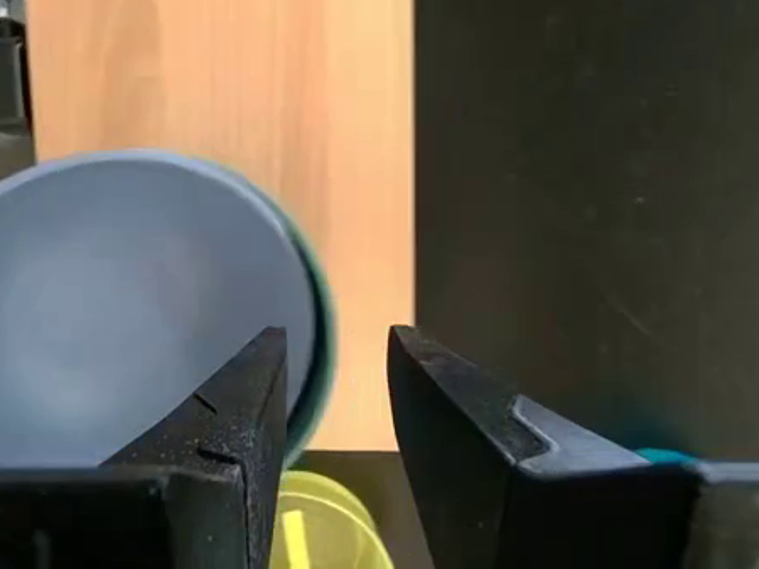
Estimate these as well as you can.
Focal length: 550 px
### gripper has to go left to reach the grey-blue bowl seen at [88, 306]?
Yes

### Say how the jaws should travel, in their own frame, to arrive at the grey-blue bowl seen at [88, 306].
Left 91 millimetres, down 32 millimetres and forward 92 millimetres

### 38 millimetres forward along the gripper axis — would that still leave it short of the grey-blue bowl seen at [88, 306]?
Yes

